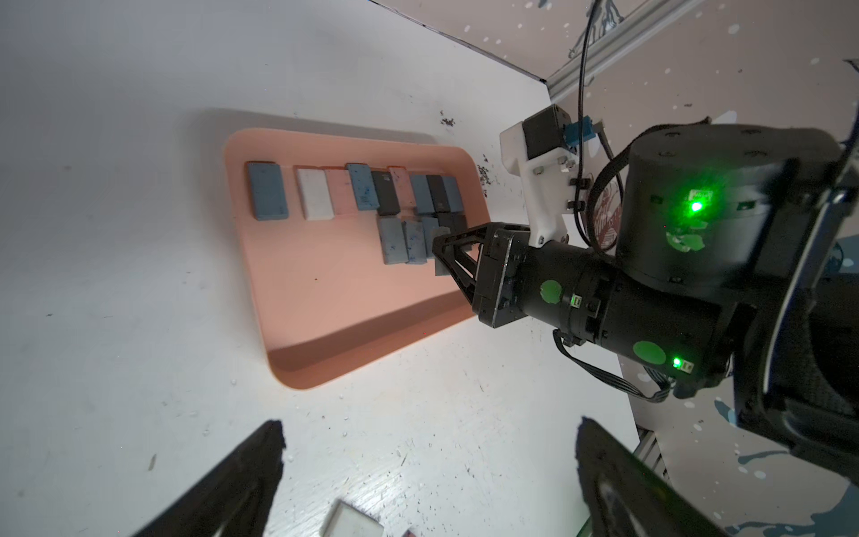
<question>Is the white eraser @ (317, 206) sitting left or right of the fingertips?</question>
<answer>Left</answer>
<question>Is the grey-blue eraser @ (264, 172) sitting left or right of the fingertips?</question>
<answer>Left</answer>
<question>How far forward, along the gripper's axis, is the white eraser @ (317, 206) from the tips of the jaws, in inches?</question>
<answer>8.1in</answer>
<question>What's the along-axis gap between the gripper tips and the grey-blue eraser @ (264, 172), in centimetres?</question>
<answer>19.5cm</answer>
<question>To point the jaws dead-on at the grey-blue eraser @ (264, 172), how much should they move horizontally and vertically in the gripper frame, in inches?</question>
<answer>5.4in left, then 1.5in up</answer>
